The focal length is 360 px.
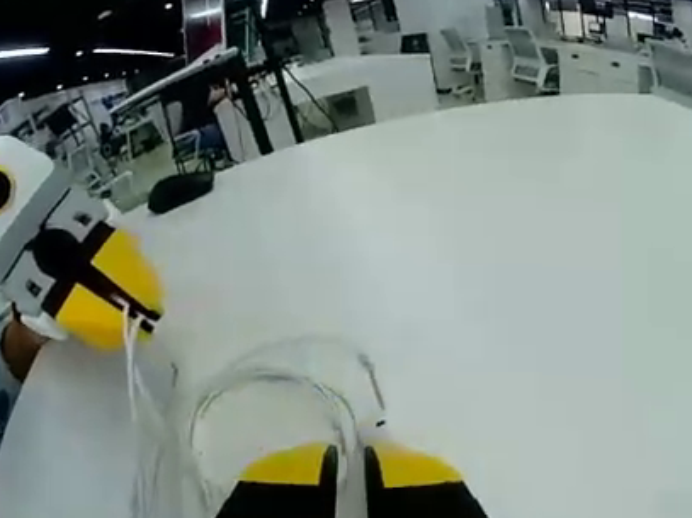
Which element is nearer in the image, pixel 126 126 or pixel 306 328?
pixel 306 328

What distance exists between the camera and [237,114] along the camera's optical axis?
175.3 centimetres

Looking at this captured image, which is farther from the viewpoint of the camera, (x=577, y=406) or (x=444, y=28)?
(x=444, y=28)

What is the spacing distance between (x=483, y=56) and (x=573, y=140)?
132.74 inches

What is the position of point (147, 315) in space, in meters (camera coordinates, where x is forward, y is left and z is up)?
(0.148, 0.093, -0.024)

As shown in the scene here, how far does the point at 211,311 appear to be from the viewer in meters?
0.225

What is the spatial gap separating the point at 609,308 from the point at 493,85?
140.58 inches

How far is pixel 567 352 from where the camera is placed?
0.140 m

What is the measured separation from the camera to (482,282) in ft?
0.632

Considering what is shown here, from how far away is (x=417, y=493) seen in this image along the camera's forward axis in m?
0.075

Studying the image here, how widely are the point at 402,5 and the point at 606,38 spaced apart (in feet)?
9.525

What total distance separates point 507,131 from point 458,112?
133 mm

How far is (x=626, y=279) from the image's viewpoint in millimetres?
165

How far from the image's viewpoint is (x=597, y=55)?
5.669 feet

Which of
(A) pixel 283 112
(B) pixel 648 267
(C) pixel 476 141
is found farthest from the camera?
(A) pixel 283 112

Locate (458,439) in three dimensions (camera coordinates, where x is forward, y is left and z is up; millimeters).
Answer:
(122, -44, -69)

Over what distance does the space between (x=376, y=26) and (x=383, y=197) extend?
17.709 feet

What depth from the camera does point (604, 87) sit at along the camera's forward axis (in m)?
1.776

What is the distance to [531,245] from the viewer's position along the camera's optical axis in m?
0.211

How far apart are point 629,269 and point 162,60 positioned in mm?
6229

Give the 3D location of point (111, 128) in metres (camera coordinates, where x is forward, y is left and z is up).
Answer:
(4.575, 3.713, 2.185)

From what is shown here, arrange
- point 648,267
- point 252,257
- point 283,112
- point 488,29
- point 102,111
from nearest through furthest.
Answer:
point 648,267 < point 252,257 < point 283,112 < point 488,29 < point 102,111

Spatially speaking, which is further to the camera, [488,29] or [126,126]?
[126,126]
